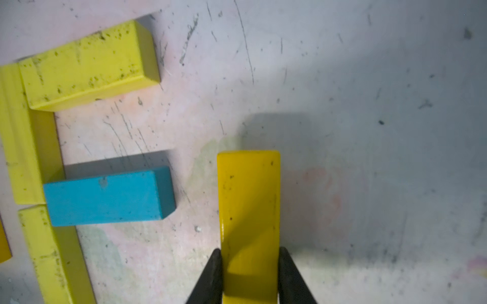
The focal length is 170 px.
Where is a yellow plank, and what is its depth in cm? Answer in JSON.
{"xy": [53, 243], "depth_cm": 12.6}
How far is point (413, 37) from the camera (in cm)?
8.5
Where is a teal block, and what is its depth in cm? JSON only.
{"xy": [134, 196], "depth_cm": 10.8}
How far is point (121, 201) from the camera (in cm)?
11.0
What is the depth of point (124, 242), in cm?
13.2
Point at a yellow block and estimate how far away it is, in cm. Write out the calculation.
Location: (249, 170)
Opposite edges: (220, 227), (279, 227)
Span in the image = 279 − 220 = 59 px
Actual span ≈ 2.8 cm
Distance from the camera = focal length × actual span / span in the image = 170 × 2.8 / 59 = 8.1 cm
